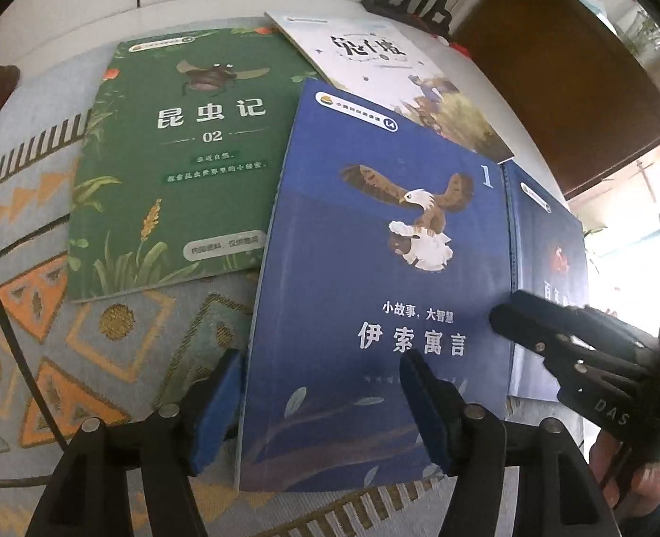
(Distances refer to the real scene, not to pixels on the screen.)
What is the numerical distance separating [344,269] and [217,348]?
0.221 feet

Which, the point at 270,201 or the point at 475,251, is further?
the point at 475,251

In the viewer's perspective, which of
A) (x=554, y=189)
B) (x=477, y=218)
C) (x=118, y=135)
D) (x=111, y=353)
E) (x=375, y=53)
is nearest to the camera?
(x=111, y=353)

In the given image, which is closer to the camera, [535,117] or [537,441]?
[537,441]

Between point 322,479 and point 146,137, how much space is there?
198mm

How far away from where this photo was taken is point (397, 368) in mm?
131

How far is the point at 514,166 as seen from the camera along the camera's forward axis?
0.238 metres

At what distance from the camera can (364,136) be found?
0.514 ft

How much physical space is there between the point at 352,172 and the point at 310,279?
6.3cm

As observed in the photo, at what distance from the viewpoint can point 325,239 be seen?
0.436ft

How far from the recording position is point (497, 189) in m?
0.194

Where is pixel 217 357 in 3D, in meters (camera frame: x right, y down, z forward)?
(-0.049, 0.038, 0.114)

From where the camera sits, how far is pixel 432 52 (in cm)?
28.1

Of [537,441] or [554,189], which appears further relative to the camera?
[554,189]

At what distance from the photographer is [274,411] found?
0.108 metres

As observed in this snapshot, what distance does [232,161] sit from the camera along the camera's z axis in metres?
0.137

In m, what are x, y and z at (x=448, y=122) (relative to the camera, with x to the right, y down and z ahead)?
(0.102, -0.126, 0.211)

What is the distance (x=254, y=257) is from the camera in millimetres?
129

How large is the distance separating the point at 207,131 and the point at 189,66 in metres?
0.074

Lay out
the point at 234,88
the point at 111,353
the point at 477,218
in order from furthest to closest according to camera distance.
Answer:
the point at 477,218 > the point at 234,88 > the point at 111,353

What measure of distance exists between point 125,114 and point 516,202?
0.308m

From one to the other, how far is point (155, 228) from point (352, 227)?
0.095 m

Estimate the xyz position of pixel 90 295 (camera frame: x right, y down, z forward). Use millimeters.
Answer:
(-111, 12, 99)
